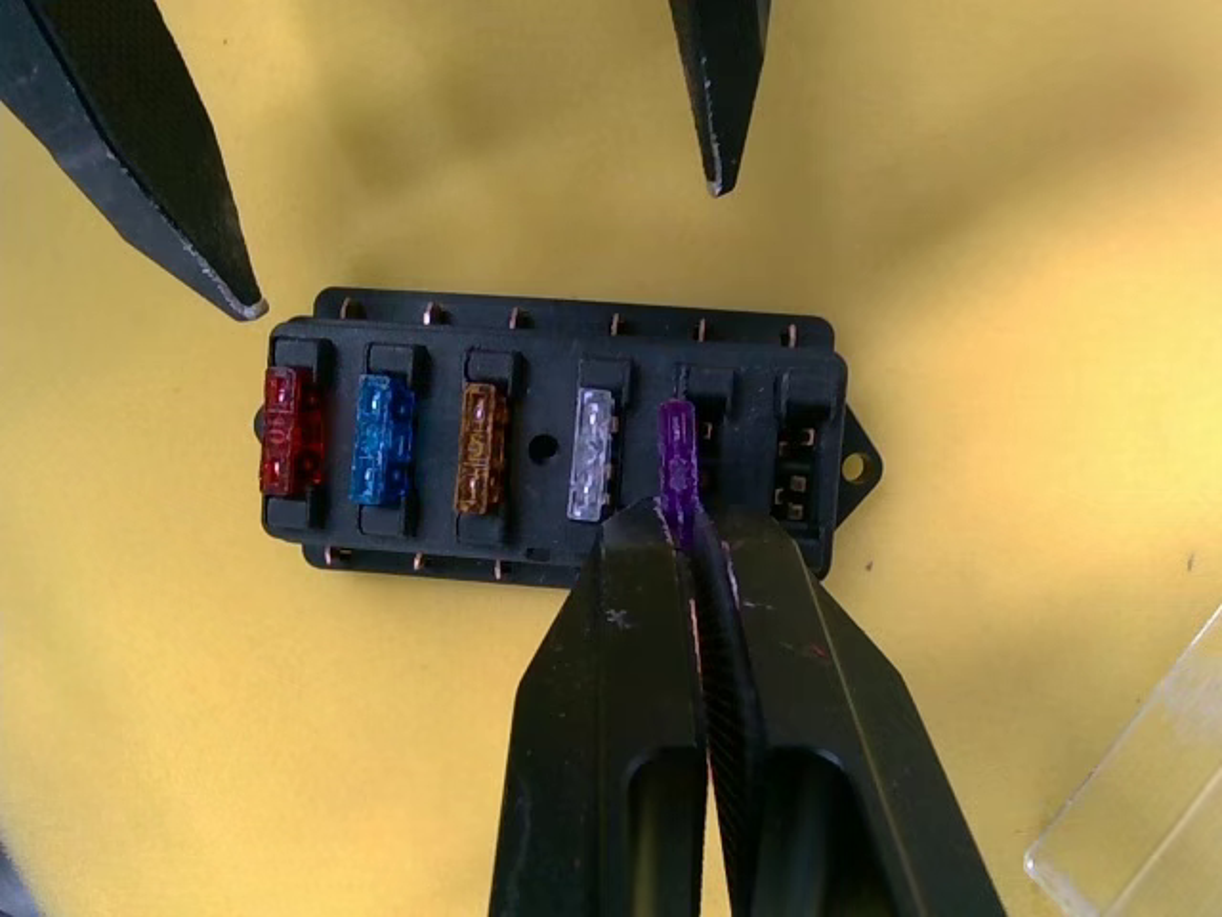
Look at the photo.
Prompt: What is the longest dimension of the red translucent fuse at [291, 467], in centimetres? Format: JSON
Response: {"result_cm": 2}

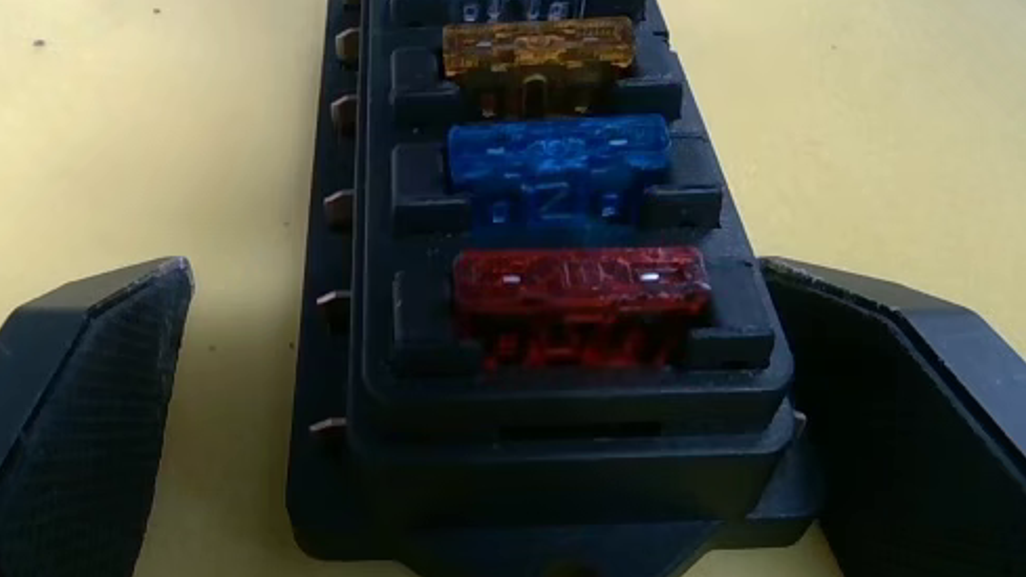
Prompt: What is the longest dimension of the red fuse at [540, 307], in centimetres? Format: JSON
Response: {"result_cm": 2}

